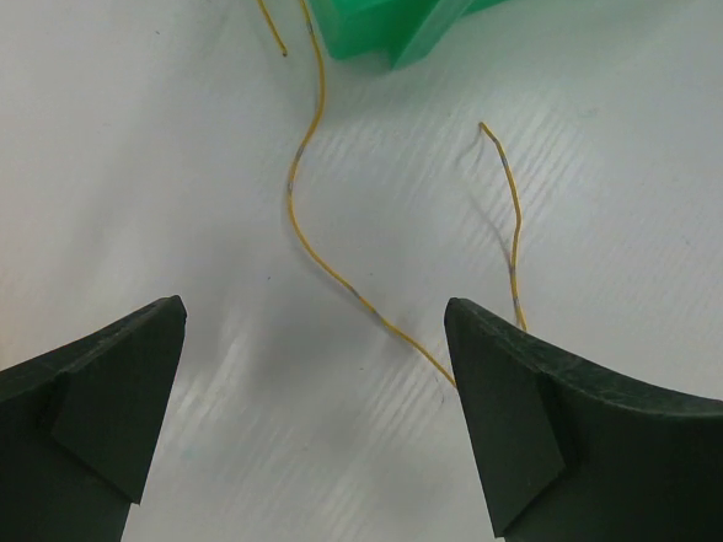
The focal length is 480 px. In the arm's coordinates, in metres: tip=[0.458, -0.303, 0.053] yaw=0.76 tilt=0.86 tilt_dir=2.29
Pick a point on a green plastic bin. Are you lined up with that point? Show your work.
Green plastic bin: pixel (376, 1)
Going straight down, the gripper lands at: (313, 293)
Error right in the image ≈ 0.014 m
Error up in the image ≈ 0.071 m
Image right, in the arm's axes = (cos(yaw), sin(yaw)) = (cos(0.76), sin(0.76)) = (0.725, 0.689)
Image up, in the arm's axes = (-sin(yaw), cos(yaw)) = (-0.689, 0.725)
Move = error right × image right + error up × image up = 0.014 × (0.725, 0.689) + 0.071 × (-0.689, 0.725) = (-0.039, 0.061) m
Target = tip + move = (0.458, -0.303) + (-0.039, 0.061) = (0.419, -0.242) m
Length of the move = √((-0.039)² + 0.061²) = 0.072 m
Lined up (within 0.02 m)? 0.072 ≥ 0.02, so no
